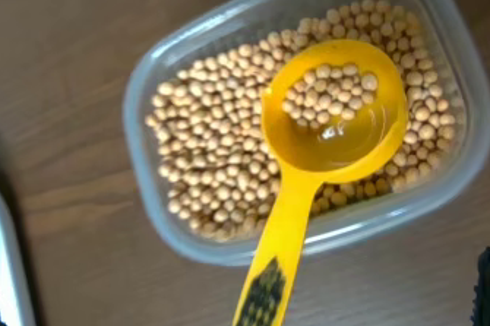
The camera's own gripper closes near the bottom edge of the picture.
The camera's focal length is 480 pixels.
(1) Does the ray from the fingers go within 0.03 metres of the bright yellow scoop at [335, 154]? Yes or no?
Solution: No
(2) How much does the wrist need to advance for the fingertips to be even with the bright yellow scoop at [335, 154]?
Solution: Approx. 127 millimetres
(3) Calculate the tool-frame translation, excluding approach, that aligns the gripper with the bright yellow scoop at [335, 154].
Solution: Right 51 millimetres and down 22 millimetres
